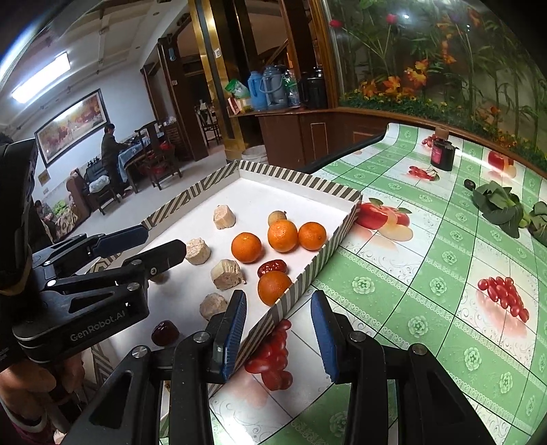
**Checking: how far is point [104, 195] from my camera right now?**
2.669 metres.

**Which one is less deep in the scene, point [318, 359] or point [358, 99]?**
Point [318, 359].

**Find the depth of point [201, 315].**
0.183 metres.

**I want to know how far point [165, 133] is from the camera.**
2.645 metres.

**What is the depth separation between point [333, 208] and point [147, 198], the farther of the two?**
2.276 metres.

